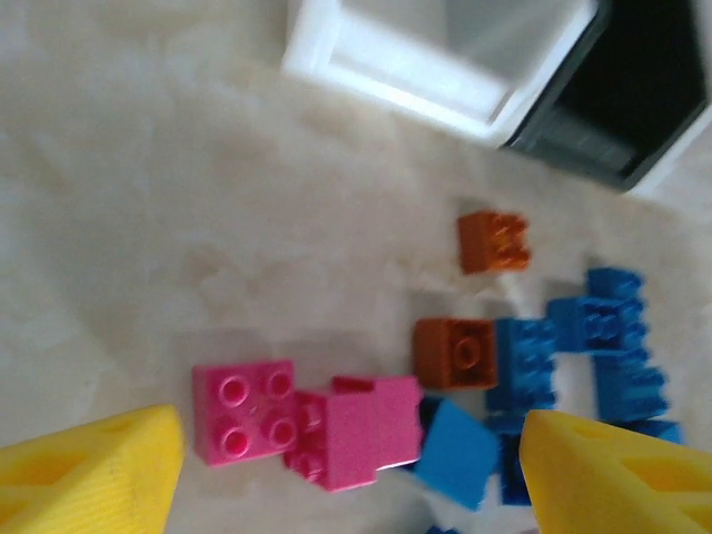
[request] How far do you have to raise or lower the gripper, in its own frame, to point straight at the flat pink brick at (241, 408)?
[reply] down by 3.1 centimeters
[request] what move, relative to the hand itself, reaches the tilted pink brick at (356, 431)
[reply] right by 0.2 centimeters, down by 4.5 centimeters, forward by 4.3 centimeters
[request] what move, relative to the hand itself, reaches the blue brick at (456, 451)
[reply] right by 4.2 centimeters, down by 7.0 centimeters, forward by 5.6 centimeters
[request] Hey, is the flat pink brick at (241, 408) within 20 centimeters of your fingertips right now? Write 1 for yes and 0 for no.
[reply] 1
